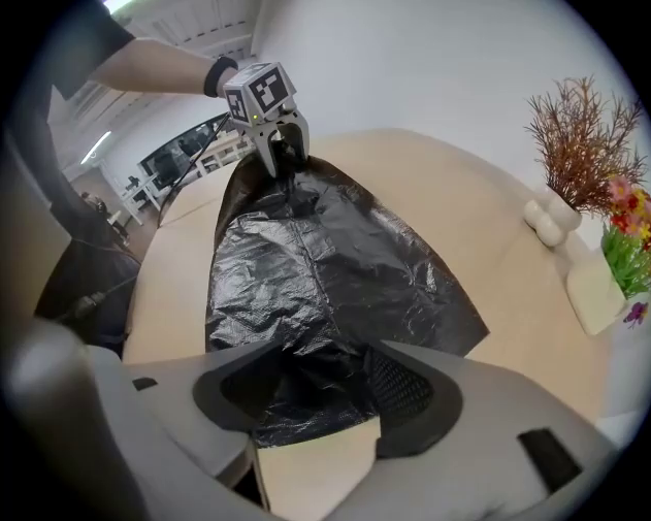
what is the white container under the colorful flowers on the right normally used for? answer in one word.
planting
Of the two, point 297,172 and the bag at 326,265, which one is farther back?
point 297,172
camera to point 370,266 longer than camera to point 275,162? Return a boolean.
false
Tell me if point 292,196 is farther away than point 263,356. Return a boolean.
true
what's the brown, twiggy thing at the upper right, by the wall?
it's a bunch of dried-looking brown branches in a white vase.
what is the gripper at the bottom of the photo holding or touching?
a black plastic bag
